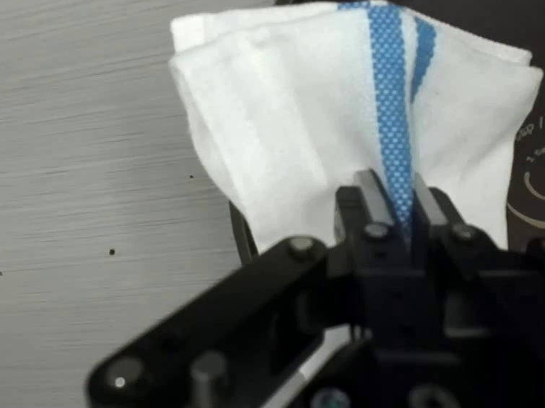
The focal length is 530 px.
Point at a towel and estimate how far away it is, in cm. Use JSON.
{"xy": [332, 89], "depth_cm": 15.9}
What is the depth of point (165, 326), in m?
0.09
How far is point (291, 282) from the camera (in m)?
0.11
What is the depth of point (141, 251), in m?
0.34
